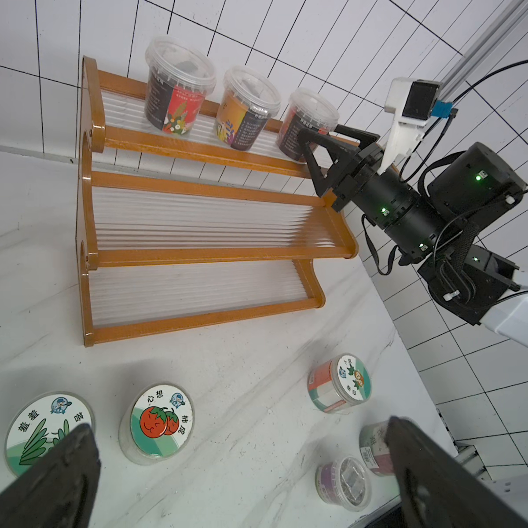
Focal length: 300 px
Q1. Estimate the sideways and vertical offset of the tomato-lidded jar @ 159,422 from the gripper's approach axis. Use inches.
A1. 3.6 left, then 9.1 down

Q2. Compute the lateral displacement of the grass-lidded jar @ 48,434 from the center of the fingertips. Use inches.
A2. 7.6 left

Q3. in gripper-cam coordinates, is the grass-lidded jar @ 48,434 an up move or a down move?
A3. down

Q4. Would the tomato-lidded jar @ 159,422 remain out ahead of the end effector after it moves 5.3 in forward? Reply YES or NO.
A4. YES

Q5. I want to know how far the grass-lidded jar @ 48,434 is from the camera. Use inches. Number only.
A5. 12.0

